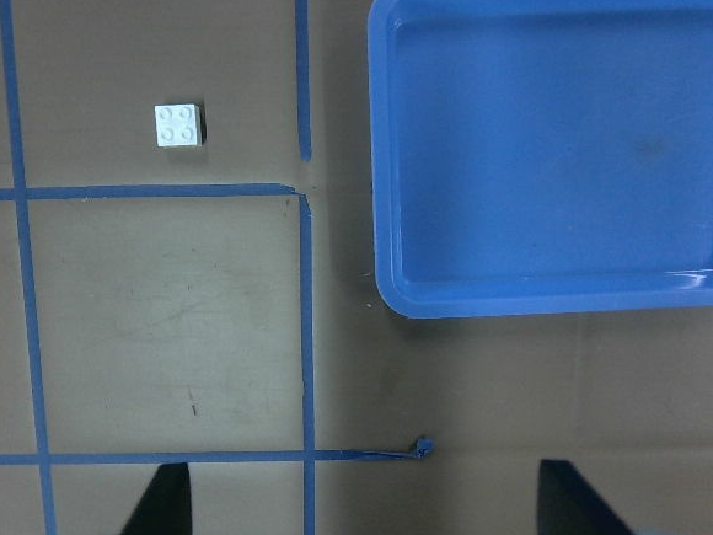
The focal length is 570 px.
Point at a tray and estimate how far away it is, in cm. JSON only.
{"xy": [542, 97], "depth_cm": 46.9}
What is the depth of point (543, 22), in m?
0.460
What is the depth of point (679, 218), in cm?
48.3
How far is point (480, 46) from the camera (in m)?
0.463
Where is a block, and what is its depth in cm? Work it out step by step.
Location: (178, 128)
Endpoints: (157, 126), (200, 124)
Size in the image = sqrt((200 - 157)**2 + (126 - 124)**2) = 43 px
Real size ~ 3.5 cm
Depth = focal length * real size / size in the image = 570 * 3.5 / 43 = 46.4 cm
